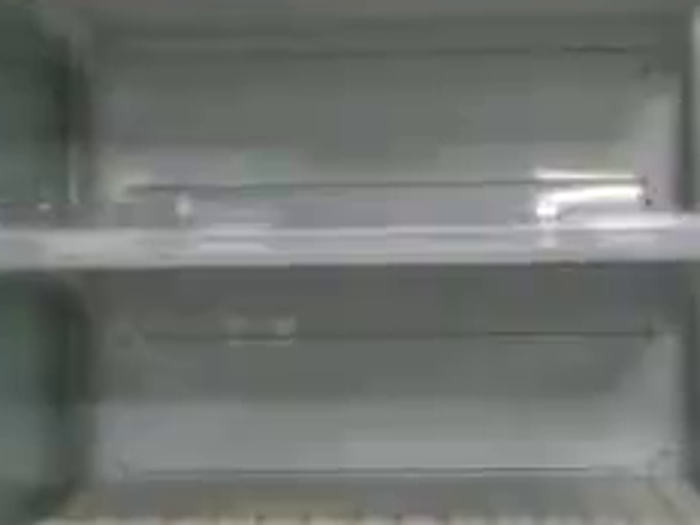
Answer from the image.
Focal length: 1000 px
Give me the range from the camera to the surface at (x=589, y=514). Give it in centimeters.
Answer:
That's 123 centimetres.
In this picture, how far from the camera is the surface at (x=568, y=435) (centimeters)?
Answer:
I'd say 146 centimetres.
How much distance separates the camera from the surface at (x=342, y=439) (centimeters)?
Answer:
Looks like 149 centimetres.
